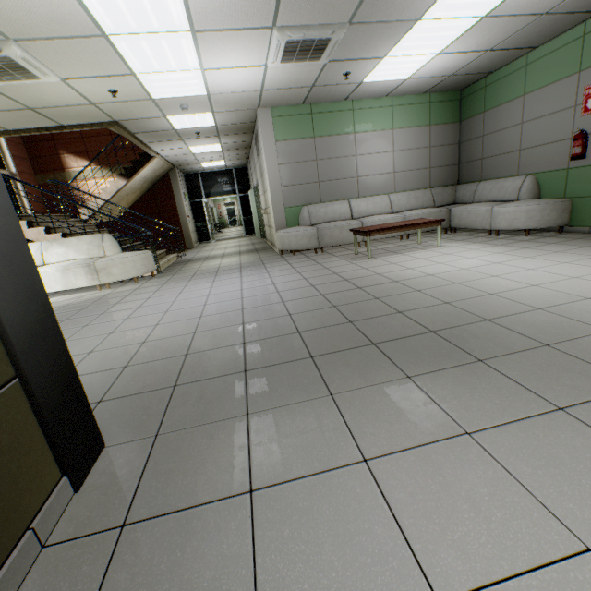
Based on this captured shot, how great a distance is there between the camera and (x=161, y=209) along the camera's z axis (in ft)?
39.9

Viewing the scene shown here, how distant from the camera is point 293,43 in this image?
407 centimetres

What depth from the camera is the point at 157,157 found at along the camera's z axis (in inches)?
376

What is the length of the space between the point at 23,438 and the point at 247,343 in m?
1.61

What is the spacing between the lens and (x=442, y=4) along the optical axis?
374cm

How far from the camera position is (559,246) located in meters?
4.54

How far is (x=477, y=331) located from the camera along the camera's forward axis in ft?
7.49

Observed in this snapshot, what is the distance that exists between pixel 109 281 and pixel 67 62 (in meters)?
3.55

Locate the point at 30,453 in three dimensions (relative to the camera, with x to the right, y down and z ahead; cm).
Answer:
(-103, 61, 114)

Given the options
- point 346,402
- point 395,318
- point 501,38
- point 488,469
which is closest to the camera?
point 488,469

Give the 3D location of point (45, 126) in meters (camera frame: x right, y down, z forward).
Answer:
(-5.06, -3.41, 5.98)

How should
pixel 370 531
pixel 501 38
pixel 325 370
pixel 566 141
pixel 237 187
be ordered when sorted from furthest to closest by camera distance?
pixel 237 187
pixel 566 141
pixel 501 38
pixel 325 370
pixel 370 531

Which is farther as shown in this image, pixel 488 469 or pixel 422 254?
pixel 422 254

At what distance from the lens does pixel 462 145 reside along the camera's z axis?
7.57m

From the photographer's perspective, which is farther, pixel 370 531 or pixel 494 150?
pixel 494 150

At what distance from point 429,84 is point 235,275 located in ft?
19.8

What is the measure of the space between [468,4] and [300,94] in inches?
124

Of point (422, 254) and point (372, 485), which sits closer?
point (372, 485)

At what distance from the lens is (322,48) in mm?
4293

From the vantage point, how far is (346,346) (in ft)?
7.61

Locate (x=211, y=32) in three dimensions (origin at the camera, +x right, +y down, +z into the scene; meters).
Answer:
(-1.04, -3.27, 3.68)

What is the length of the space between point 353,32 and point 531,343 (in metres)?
4.56

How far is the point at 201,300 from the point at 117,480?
118 inches
